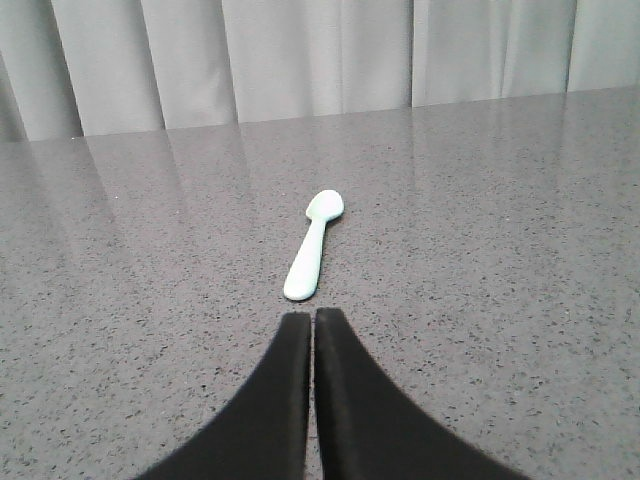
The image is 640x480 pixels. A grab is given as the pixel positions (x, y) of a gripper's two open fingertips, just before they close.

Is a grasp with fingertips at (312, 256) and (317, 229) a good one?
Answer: No

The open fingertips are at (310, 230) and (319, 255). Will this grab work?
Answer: No

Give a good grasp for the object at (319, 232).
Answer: [[294, 242], [338, 243]]

